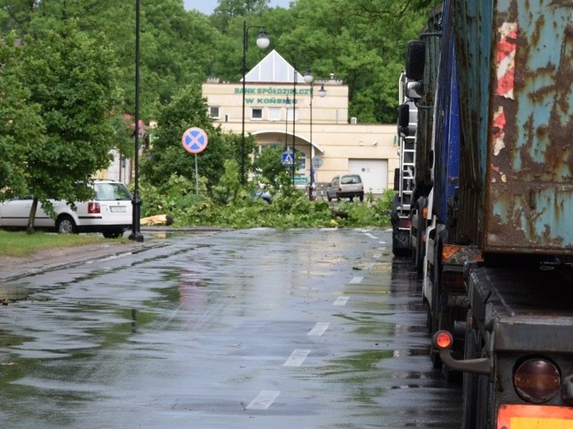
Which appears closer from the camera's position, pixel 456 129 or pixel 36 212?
pixel 456 129

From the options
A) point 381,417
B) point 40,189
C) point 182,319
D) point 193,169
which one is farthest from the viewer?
point 193,169

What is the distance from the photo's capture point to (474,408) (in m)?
7.43

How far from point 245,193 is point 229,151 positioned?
757 inches

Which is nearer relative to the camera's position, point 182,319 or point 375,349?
point 375,349

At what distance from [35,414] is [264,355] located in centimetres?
387

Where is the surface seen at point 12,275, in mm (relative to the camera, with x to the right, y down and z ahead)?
(-4055, 908, 22408)

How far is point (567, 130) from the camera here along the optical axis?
5.81 metres

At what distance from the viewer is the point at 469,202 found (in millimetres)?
7768

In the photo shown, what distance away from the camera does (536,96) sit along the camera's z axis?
5.81 metres

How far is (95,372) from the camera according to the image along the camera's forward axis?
38.7 ft

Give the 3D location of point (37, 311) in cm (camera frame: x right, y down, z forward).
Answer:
(-280, 109, 1703)

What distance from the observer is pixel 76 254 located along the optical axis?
28.9 m

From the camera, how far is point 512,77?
5831 mm

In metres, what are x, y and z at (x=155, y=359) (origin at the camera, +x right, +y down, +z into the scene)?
(-1.11, 1.22, 12.74)

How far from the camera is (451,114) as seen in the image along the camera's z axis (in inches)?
471

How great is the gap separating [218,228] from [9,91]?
707 inches

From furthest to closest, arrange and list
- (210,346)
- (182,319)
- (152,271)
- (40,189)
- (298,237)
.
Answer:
1. (298,237)
2. (40,189)
3. (152,271)
4. (182,319)
5. (210,346)

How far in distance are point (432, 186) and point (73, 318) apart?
13.5 feet

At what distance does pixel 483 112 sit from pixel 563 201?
771 mm

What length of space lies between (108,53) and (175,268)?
10100mm

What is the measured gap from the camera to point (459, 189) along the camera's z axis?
8.99 meters

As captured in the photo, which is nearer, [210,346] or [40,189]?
[210,346]
